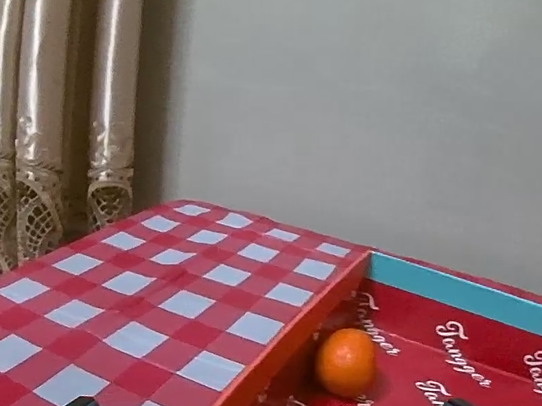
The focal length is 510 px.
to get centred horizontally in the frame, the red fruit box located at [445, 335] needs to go left.
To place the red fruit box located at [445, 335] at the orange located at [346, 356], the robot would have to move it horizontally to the left in the image.
